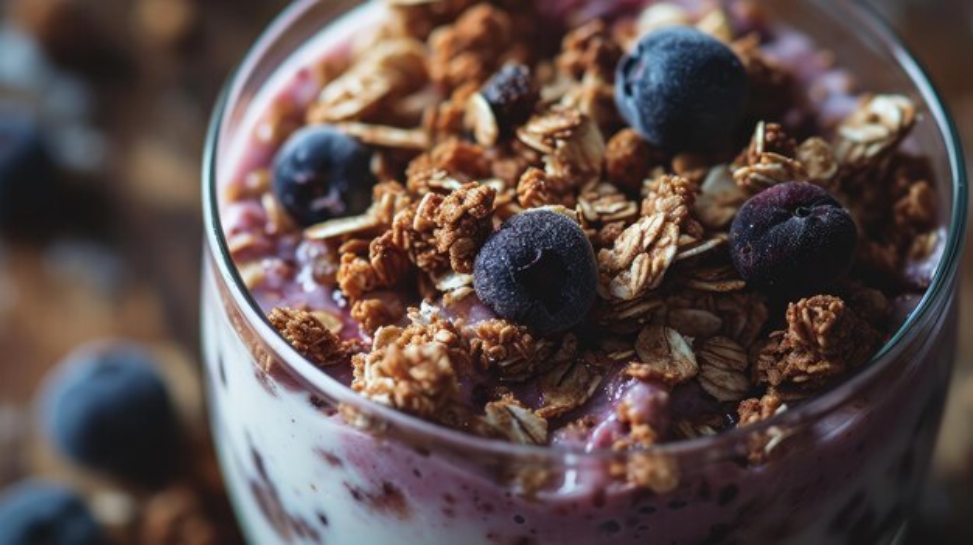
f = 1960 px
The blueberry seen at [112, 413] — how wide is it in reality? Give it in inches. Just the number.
0.6
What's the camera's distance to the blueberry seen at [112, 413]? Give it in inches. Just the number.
7.4
